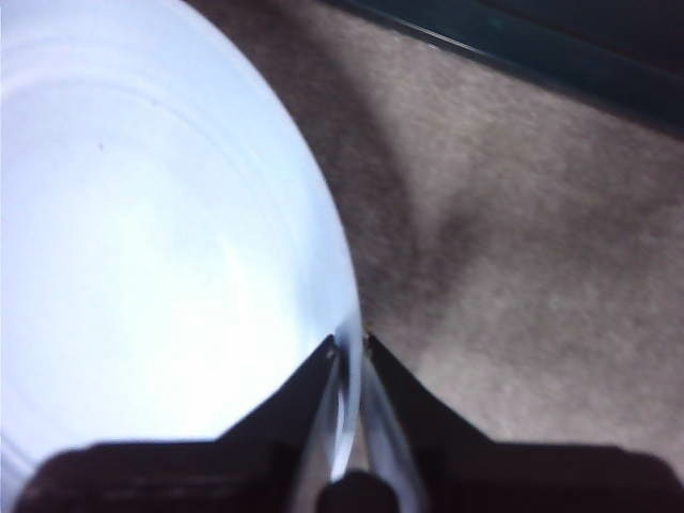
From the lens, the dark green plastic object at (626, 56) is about 108 millimeters away.
